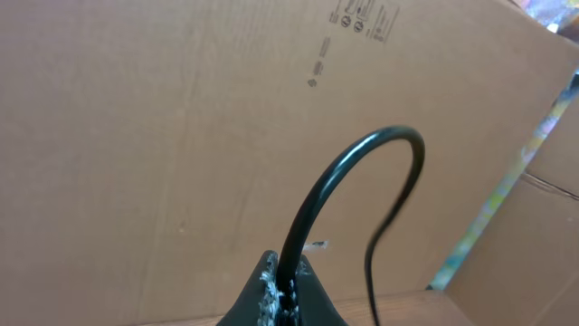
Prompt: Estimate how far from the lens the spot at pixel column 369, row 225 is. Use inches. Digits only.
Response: 26.4

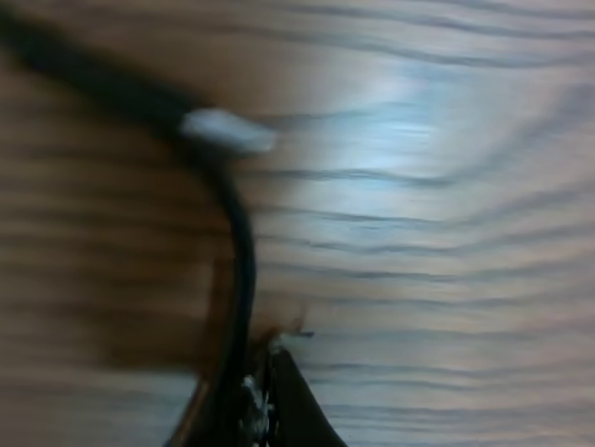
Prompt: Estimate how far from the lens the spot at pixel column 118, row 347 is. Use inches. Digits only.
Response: 3.7

